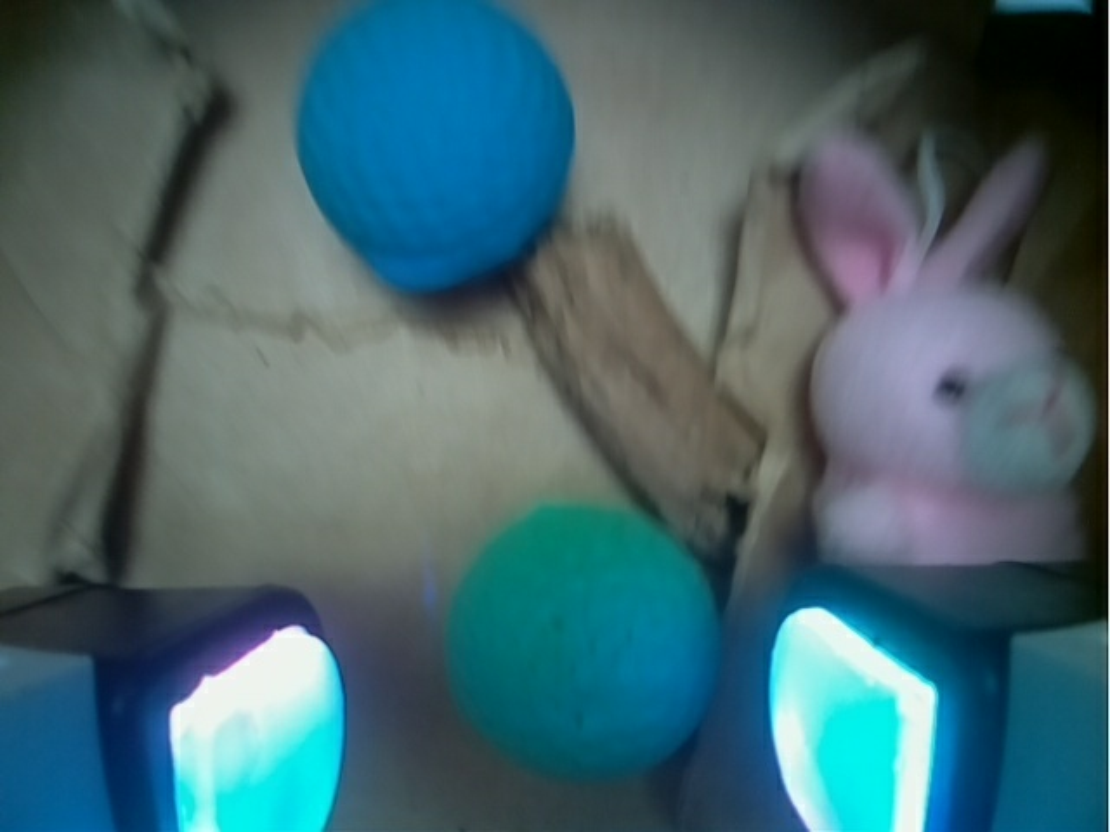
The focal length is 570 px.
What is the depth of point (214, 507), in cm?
9.9
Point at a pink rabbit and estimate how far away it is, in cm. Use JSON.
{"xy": [954, 415], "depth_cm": 7.3}
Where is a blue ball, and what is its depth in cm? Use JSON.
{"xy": [437, 120], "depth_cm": 6.8}
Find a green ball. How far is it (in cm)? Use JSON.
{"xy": [583, 628], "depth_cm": 7.1}
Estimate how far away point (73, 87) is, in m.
0.093
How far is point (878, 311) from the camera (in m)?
0.086
